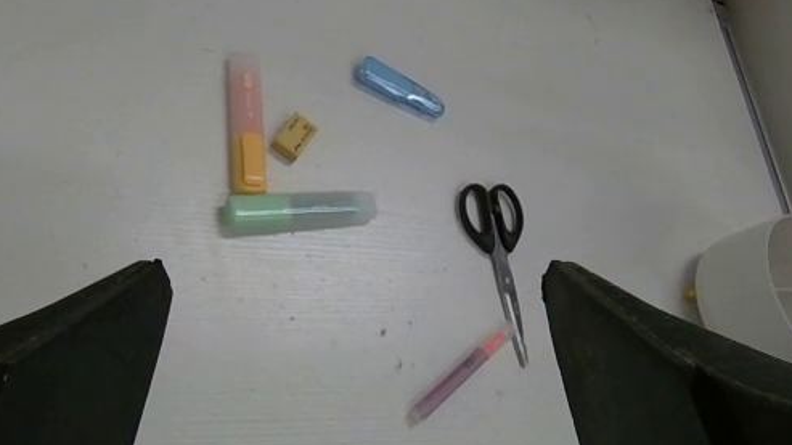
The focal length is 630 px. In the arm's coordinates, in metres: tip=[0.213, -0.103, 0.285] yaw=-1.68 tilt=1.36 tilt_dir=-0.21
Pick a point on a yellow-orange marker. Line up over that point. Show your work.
Yellow-orange marker: at (241, 66)
Spot straight below the gripper: (171, 412)
Offset right in the image ≈ 0.017 m
Offset up in the image ≈ 0.253 m
Image right, in the arm's axes = (cos(yaw), sin(yaw)) = (cos(-1.68), sin(-1.68)) = (-0.109, -0.994)
Image up, in the arm's axes = (-sin(yaw), cos(yaw)) = (0.994, -0.109)
Move = offset right × image right + offset up × image up = 0.017 × (-0.109, -0.994) + 0.253 × (0.994, -0.109) = (0.250, -0.044) m
New position = tip + move = (0.213, -0.103) + (0.250, -0.044) = (0.463, -0.147) m
Length of the move = √(0.250² + (-0.044)²) = 0.254 m
Lined up to begin with (within 0.02 m)? 0.254 ≥ 0.02, so no
